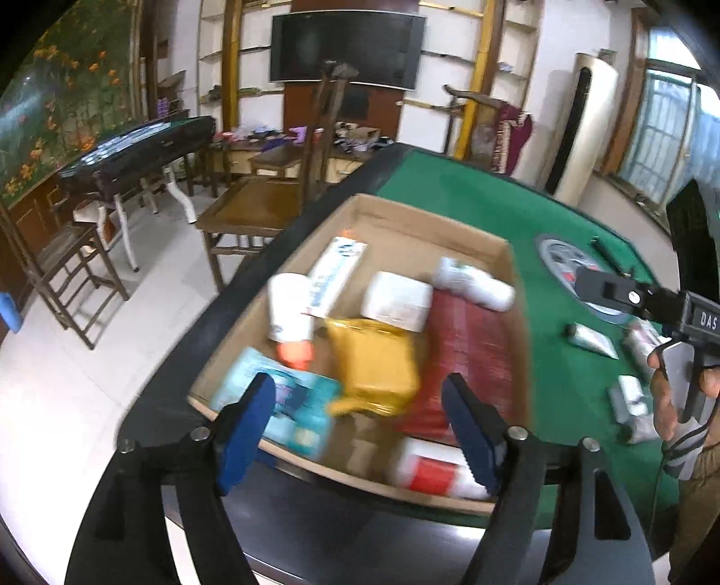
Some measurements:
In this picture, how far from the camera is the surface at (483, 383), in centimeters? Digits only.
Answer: 16.9
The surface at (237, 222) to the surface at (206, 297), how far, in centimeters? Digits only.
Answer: 58.1
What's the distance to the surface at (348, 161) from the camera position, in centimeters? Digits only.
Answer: 189.9
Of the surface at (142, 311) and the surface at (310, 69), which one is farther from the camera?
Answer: surface at (310, 69)
